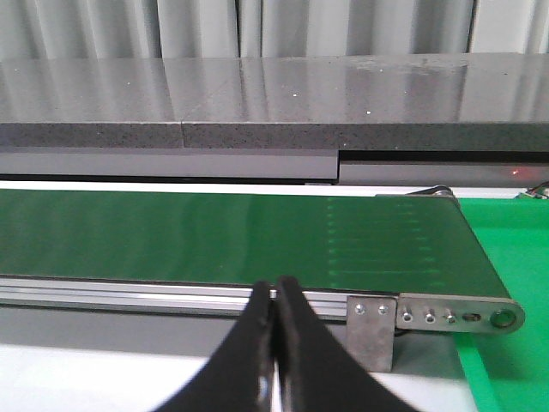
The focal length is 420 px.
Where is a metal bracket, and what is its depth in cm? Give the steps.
Pixel: (371, 313)
Edge pixels: (346, 333), (394, 333)
Size in pixels = 394 − 346 = 48 px
Real size ≈ 3.2 cm
Distance from the camera = focal length × real size / size in pixels = 420 × 3.2 / 48 = 28.0 cm
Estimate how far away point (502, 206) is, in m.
0.47
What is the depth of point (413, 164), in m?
0.58
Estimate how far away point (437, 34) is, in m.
1.03
